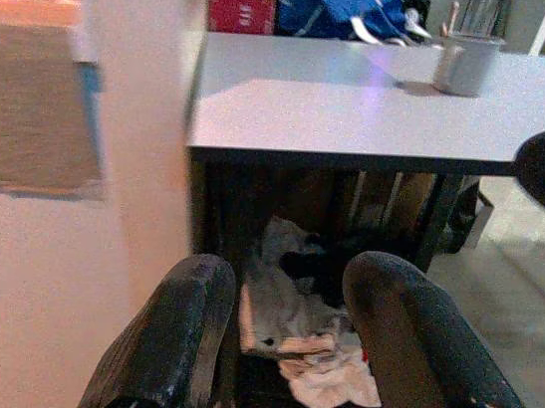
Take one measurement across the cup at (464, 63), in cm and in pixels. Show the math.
True size ≈ 6.9 cm
Edges: (441, 57), (489, 70)
Size in the image = √((489 − 441)² + (70 − 57)²) = 50 px
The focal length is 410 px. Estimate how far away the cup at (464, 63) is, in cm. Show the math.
Distance from the camera = focal length × true size / size in the image = 410 × 6.9 / 50 = 56.6 cm
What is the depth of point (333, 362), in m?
0.746
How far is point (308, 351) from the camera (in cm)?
75.2
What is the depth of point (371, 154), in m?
0.400
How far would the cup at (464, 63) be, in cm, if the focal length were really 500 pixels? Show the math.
Distance from the camera = focal length × true size / size in the image = 500 × 6.9 / 50 = 69.0 cm
